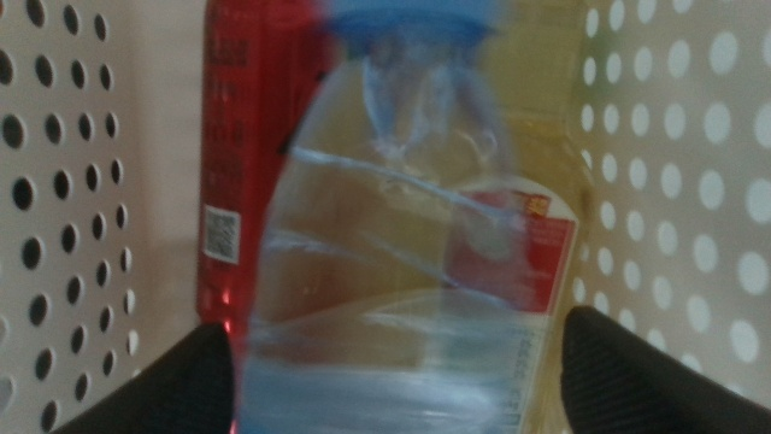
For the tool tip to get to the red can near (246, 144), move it 5.6 cm left, 2.1 cm up and 10.0 cm forward.
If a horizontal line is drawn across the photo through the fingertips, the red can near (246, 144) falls above it.
